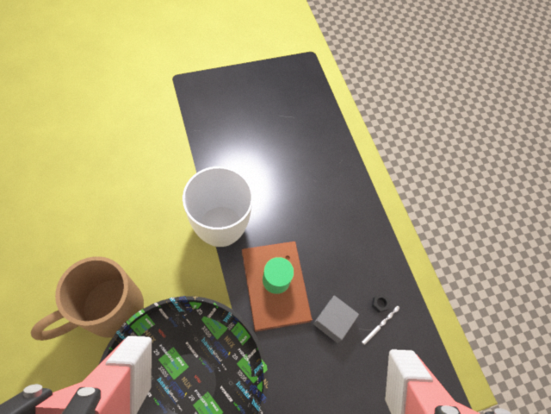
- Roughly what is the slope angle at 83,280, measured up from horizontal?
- 90 degrees.
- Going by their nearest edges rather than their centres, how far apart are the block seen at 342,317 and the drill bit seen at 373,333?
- 0.023 m.
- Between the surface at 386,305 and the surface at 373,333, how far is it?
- 0.039 m.
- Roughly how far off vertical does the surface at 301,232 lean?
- 90 degrees.
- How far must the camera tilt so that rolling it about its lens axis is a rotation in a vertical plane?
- 65 degrees.
